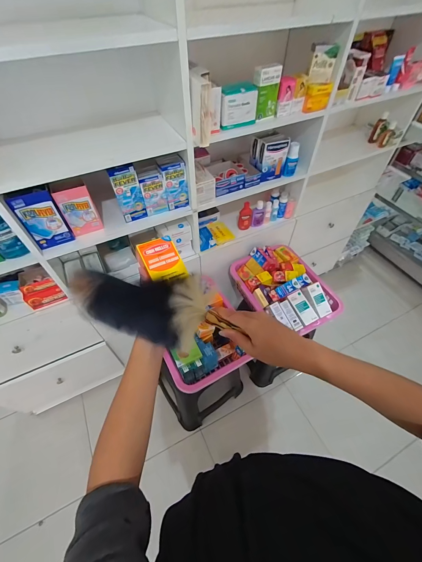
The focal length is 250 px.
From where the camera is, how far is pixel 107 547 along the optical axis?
231 mm

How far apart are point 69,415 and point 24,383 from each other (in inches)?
11.46

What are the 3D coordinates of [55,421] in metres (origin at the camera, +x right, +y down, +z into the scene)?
(-0.798, 0.722, 1.293)

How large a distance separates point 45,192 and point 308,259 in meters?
1.595

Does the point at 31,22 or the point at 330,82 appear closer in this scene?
the point at 31,22

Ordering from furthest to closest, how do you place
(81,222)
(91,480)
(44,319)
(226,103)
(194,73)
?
(44,319) > (81,222) > (226,103) > (194,73) > (91,480)

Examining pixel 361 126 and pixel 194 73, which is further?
pixel 361 126

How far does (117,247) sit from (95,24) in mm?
657

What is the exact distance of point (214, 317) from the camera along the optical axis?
0.383 meters

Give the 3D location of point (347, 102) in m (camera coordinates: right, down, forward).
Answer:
(0.455, -0.593, 0.836)

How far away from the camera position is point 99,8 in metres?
0.649

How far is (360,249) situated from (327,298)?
1.057m

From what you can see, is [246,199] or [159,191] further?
[246,199]

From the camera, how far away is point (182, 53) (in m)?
0.540

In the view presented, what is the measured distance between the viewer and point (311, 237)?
1682 millimetres

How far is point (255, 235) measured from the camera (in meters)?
1.131

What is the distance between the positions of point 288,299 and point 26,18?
1.089 m

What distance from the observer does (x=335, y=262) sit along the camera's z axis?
1696 mm

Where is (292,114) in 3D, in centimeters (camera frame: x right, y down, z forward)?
(25.5, -52.1, 78.6)

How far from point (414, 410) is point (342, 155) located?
129.0 cm

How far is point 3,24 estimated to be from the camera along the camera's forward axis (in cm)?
61.1

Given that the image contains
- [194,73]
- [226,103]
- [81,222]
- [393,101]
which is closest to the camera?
[194,73]

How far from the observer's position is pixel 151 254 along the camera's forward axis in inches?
16.47
